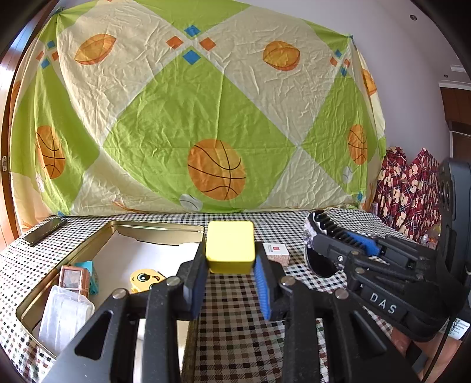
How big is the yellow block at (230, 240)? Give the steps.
Real size ≈ 3.3 cm
Opposite edges: (230, 221), (230, 273)
Apparent size = 273 − 221 = 52 px
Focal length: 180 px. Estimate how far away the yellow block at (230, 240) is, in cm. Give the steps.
Depth = focal length × real size / apparent size = 180 × 3.3 / 52 = 11.4 cm
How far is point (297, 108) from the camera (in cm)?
45.3
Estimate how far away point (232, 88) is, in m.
0.397
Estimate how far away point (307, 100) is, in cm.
45.2
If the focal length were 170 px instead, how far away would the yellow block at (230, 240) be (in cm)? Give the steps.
Depth = focal length × real size / apparent size = 170 × 3.3 / 52 = 10.8 cm
